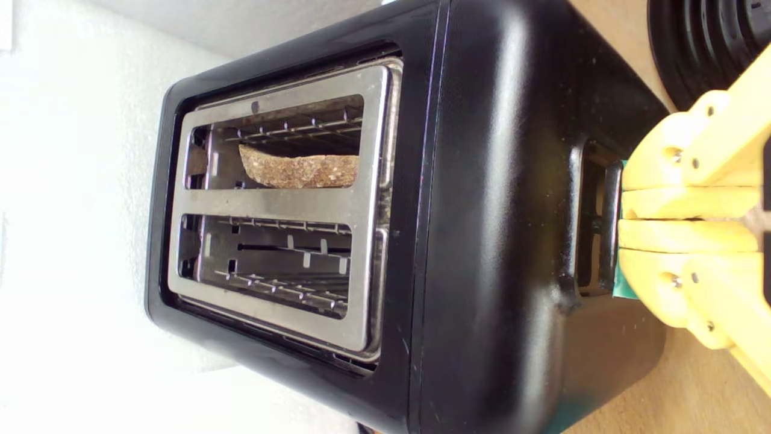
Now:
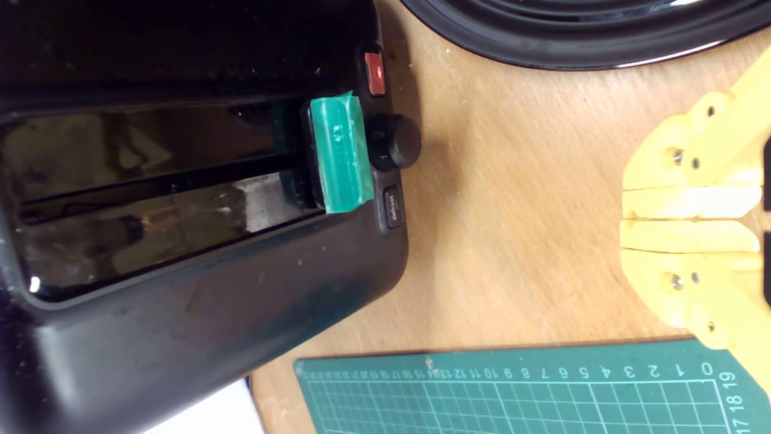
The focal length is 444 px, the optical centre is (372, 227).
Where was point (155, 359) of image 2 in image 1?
[584, 376]
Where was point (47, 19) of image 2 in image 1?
[596, 77]
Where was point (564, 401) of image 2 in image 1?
out of view
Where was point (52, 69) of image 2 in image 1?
[596, 114]
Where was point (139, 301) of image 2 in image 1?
[596, 317]
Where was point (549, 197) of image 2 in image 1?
out of view
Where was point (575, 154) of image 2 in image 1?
out of view
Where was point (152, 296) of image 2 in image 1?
[600, 317]
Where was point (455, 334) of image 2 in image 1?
out of view
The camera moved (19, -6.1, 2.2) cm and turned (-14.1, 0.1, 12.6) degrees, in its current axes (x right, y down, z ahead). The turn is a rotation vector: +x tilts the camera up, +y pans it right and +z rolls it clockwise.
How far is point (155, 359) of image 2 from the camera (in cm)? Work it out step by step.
In image 1: (584, 376)
Lens distortion: small
Corrected for the turn = (584, 376) rotated by (14.1, -0.1, -12.6) degrees = (590, 215)
Parallax in x = 590 - 155 = 435 px
Pixels from centre = 590 - 372 = 218 px
Depth = (focal length * move right - pixels from centre * move ahead) / parallax = (444 * 19 - 218 * 2.2) / 435 = (8436 - 479.6) / 435 = 7956.4 / 435 = 18.3 cm
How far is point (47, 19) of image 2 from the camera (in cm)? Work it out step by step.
In image 1: (596, 77)
Lens distortion: small
Corrected for the turn = (596, 77) rotated by (14.1, -0.1, -12.6) degrees = (570, -113)
Parallax in x = 570 - 47 = 523 px
Pixels from centre = 570 - 372 = 198 px
Depth = (focal length * move right - pixels from centre * move ahead) / parallax = (444 * 19 - 198 * 2.2) / 523 = (8436 - 435.6) / 523 = 8000.4 / 523 = 15.3 cm
